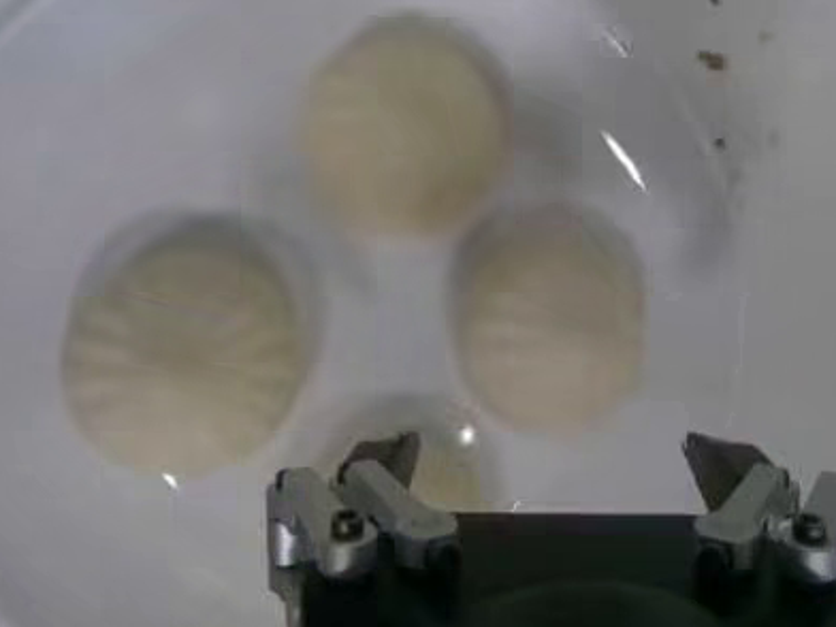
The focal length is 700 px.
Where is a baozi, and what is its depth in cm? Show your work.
Location: (547, 308)
Opposite edges: (548, 203), (548, 431)
Size in pixels = 431 - 203 = 228 px
Real size ~ 9.7 cm
Depth = focal length * real size / size in pixels = 700 * 9.7 / 228 = 29.8 cm
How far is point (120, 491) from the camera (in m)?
0.265
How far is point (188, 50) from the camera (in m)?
0.257
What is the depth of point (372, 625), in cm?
12.9
